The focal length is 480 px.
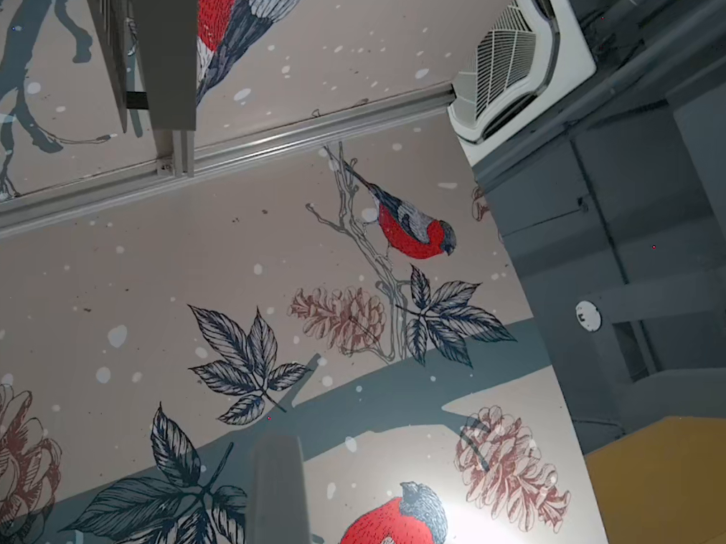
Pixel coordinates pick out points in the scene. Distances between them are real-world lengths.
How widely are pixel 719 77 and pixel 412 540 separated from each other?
1956 millimetres

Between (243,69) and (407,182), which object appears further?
(407,182)

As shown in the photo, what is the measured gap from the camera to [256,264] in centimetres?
81.1

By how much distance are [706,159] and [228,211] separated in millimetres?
1976

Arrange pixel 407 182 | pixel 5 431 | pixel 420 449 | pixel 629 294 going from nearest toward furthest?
pixel 5 431 → pixel 420 449 → pixel 407 182 → pixel 629 294

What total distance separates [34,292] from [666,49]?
7.022 ft

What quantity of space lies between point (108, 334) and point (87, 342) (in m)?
0.035

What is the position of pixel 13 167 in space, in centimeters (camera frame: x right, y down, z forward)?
(-49.4, -14.0, 61.8)

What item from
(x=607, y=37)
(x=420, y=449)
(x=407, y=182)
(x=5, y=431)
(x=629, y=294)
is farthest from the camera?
(x=629, y=294)

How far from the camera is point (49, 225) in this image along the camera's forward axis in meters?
0.717

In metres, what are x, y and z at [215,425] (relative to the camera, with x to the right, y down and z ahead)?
(-0.237, 0.230, 0.734)

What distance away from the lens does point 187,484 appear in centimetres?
70.5

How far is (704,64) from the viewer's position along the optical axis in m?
2.046

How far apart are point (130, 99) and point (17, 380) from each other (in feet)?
1.704

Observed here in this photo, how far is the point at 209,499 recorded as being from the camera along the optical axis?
71.1cm

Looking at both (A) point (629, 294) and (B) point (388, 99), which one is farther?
(A) point (629, 294)

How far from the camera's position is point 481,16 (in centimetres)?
82.2

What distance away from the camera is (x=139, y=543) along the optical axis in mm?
668

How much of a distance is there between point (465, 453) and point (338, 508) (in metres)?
0.237

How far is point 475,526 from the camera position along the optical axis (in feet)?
2.770

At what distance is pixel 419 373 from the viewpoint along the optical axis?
85.7 cm

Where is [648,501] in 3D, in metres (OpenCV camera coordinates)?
(0.775, 0.606, 1.489)

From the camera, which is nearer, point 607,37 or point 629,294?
point 607,37
